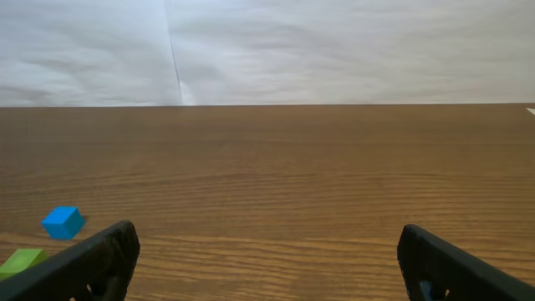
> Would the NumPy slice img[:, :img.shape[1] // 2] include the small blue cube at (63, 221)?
yes
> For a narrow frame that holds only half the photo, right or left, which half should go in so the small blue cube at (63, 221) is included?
left
